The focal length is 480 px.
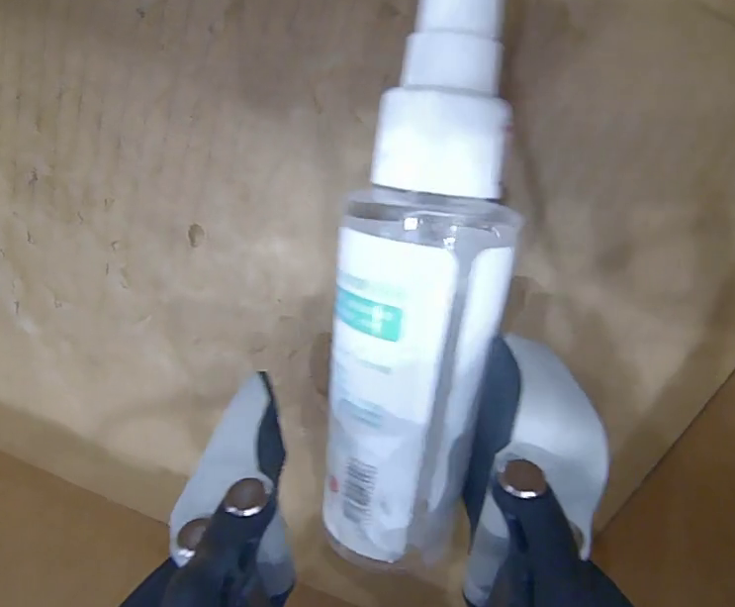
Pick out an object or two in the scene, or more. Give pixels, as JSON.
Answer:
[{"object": "clear spray bottle", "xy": [418, 309]}]

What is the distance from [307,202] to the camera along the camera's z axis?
0.447 feet

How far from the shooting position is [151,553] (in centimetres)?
17.9

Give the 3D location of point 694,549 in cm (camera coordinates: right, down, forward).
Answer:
(8.5, 6.4, 11.1)

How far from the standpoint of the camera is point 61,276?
0.16 m

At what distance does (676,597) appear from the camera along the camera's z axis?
0.11 metres

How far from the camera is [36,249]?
160mm

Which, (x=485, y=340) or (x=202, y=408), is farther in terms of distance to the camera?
(x=202, y=408)

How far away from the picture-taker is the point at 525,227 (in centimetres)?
12.5

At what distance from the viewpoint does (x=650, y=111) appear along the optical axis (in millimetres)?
110

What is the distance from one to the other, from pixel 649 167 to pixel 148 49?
132 mm

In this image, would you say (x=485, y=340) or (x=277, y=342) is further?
(x=277, y=342)

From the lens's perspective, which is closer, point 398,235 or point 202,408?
point 398,235

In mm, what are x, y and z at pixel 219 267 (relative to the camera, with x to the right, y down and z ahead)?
(-45, -9, 148)

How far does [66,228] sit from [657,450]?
194 millimetres

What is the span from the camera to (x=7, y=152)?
151 mm

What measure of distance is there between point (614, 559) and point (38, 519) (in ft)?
0.67

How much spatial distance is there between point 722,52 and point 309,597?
0.715 feet
